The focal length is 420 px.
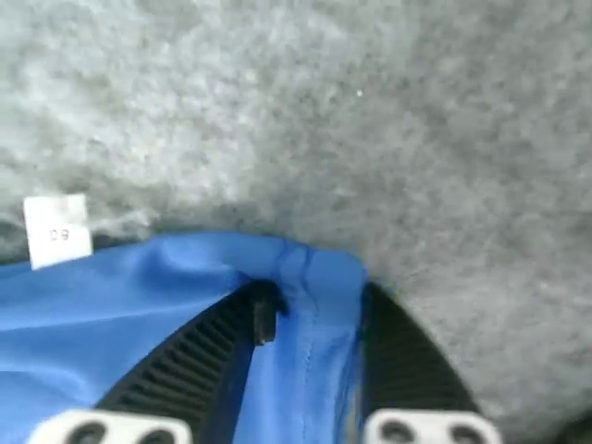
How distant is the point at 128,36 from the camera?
0.094 metres

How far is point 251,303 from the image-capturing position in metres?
0.115

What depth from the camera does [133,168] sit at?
110mm

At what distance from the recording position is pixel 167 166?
4.30 inches

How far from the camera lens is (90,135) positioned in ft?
0.346

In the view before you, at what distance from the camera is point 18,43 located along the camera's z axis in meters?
0.095

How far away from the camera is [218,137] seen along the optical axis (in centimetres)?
10.4

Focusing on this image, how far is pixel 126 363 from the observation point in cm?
13.9

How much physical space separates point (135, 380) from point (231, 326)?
0.085 feet

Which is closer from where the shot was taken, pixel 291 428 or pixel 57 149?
pixel 57 149

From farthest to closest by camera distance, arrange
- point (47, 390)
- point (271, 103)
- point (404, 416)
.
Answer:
point (47, 390)
point (271, 103)
point (404, 416)

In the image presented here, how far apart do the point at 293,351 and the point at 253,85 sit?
0.084m

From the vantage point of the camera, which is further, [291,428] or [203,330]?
[291,428]

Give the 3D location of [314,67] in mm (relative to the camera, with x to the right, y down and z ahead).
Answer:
(2, -35, 95)

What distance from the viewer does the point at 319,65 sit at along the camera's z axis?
0.095 metres

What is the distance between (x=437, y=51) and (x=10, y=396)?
6.77 inches

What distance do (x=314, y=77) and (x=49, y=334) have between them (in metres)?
0.114

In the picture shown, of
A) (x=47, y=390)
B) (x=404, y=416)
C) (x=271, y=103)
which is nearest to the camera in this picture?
(x=404, y=416)

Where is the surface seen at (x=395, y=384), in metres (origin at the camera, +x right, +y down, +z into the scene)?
(0.020, 0.035, 0.090)

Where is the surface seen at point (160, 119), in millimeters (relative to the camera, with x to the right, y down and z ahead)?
(-35, -25, 103)

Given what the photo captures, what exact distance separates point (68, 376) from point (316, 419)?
8.5 centimetres

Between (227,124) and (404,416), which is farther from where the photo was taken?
(227,124)

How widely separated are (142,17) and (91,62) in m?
0.017
